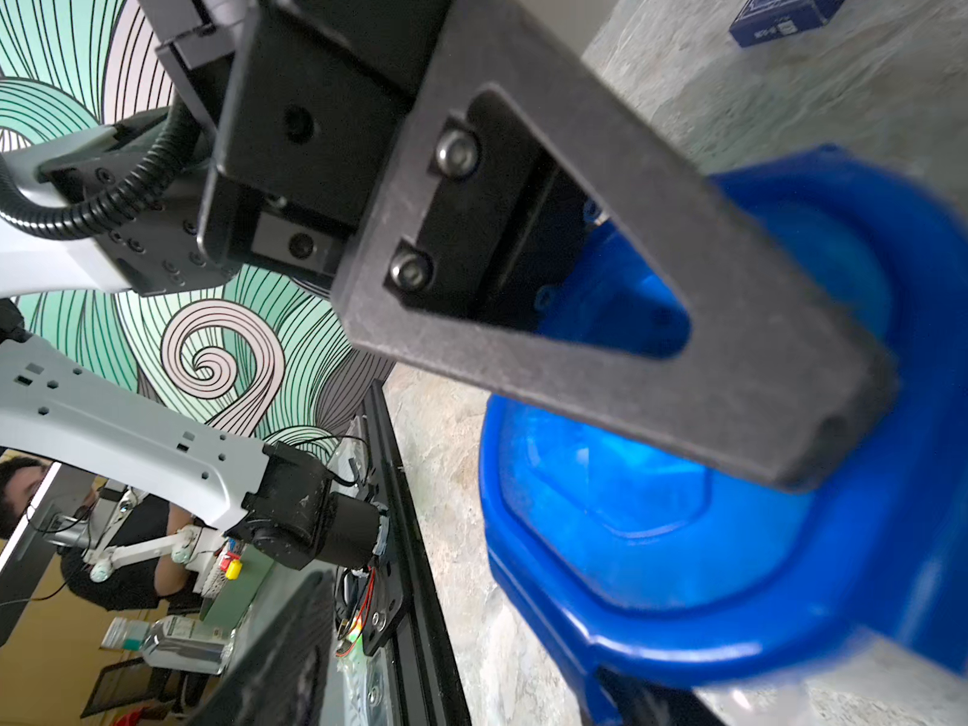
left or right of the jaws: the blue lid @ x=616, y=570 Right.
